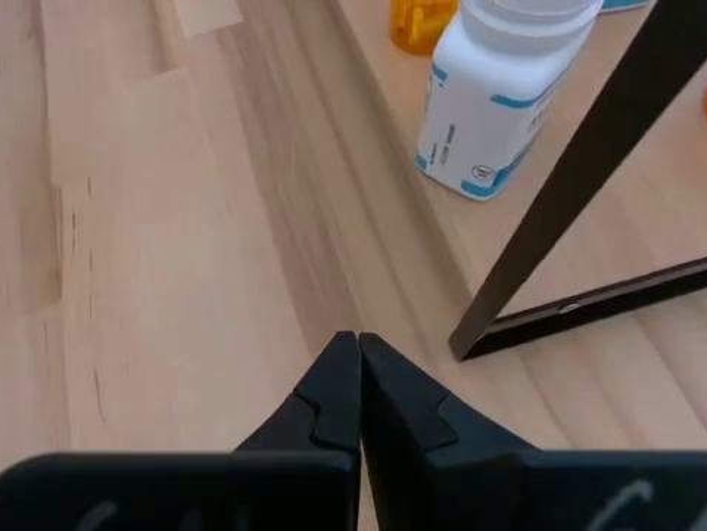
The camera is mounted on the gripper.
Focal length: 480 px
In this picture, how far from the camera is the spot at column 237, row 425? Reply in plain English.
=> The camera sees the spot at column 237, row 425 at a depth of 8.0 in.
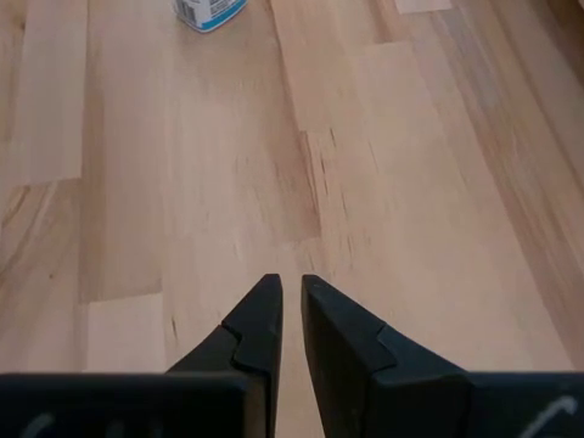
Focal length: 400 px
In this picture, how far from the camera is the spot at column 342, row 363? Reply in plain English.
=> The camera sees the spot at column 342, row 363 at a depth of 3.0 in.
